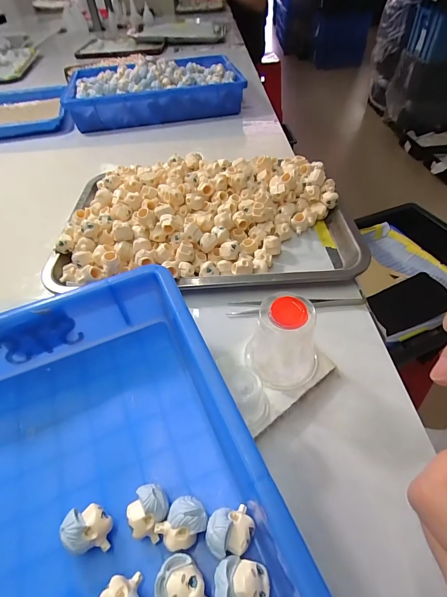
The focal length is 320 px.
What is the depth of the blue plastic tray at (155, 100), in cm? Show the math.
Edge pixels: (62, 103), (247, 82)
Actual size ≈ 41.4 cm
Apparent size = sqrt((247 - 62)^2 + (103 - 82)^2) = 186 px
Distance from the camera = focal length * actual size / apparent size = 320 * 41.4 / 186 = 71.2 cm
